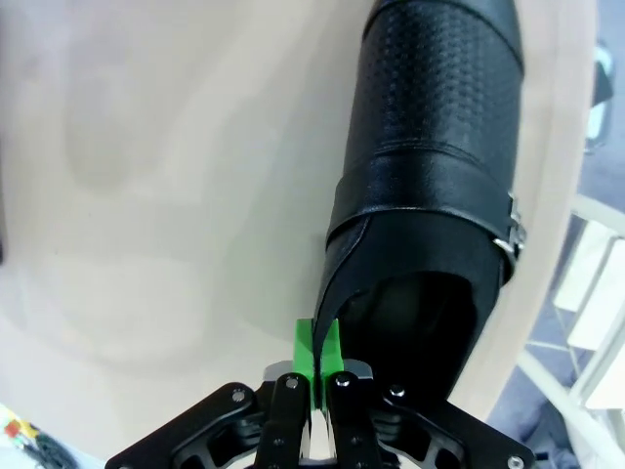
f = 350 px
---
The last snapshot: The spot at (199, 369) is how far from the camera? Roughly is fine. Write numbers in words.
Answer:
Twenty-seven centimetres.
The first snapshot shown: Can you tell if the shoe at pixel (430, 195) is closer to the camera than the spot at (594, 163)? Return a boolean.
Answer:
True
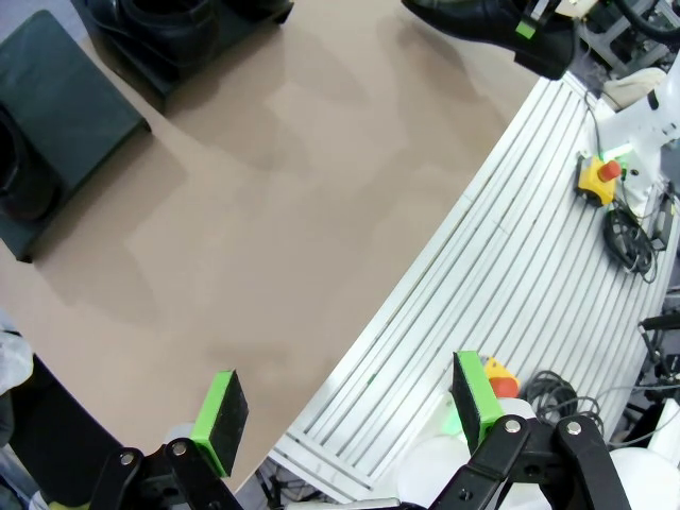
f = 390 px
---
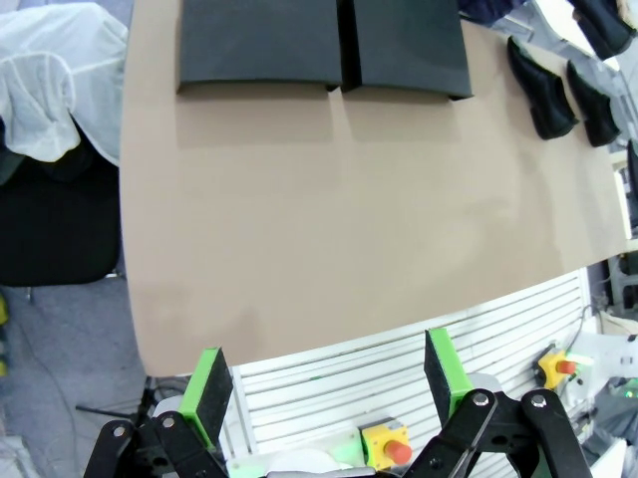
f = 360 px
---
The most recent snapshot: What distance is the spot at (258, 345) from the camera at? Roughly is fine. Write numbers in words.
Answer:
Forty-four centimetres.
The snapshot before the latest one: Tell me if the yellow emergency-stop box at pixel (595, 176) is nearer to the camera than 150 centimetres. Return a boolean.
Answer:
True
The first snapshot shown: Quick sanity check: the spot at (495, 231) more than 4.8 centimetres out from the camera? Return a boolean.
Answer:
True
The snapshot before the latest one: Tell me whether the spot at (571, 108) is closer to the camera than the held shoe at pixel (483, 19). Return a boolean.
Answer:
False
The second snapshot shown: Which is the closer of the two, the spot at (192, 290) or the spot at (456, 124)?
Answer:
The spot at (192, 290).
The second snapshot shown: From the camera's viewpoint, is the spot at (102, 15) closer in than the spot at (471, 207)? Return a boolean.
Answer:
True
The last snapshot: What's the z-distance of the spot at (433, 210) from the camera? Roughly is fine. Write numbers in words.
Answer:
Fifty-five centimetres.
